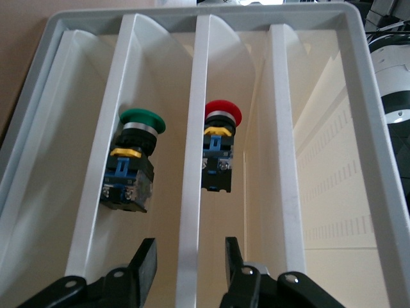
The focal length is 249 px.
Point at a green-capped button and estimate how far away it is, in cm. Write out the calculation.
Position in the image: (136, 161)
Endpoints: (108, 154), (152, 164)
Apparent size = sqrt((152 - 108)^2 + (164 - 154)^2) = 45 px
Actual size: about 3.4 cm
Depth = focal length * actual size / apparent size = 249 * 3.4 / 45 = 18.8 cm
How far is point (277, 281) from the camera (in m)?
0.11
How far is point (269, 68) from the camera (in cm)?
22.2
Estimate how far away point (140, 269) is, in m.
0.12
